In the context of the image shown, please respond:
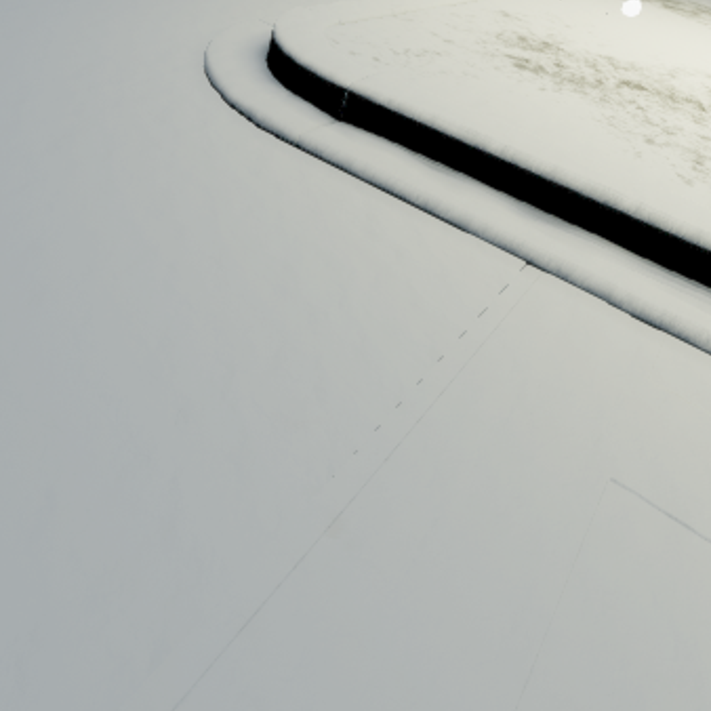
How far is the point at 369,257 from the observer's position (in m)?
2.71

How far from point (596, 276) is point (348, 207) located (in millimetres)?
1076

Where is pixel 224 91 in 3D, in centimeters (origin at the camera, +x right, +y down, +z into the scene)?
(-74, -150, 357)

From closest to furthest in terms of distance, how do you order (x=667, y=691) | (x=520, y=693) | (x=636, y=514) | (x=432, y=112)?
(x=520, y=693) → (x=667, y=691) → (x=636, y=514) → (x=432, y=112)

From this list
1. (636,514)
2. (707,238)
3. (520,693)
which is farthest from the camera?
(707,238)

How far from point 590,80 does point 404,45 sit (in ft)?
4.50

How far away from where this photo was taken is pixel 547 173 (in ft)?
10.4

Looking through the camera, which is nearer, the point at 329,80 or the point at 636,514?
the point at 636,514

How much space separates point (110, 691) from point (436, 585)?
0.75 m

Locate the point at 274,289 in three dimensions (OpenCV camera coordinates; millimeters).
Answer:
(-295, -246, 2387)

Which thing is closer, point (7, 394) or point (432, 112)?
point (7, 394)

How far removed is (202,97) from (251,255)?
5.06 ft

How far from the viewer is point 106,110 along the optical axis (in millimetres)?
3115

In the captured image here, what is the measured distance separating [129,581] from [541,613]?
0.95m

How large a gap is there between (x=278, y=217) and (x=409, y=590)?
5.27ft

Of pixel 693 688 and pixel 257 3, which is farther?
pixel 257 3

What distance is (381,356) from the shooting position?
7.47 ft

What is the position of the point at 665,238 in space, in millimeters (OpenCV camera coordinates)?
(1335, -534, 3068)

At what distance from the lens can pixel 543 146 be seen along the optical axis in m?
3.32

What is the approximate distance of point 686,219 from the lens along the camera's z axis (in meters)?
3.05

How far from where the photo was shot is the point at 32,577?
4.73ft

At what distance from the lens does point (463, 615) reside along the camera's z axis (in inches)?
66.7

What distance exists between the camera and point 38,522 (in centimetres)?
152
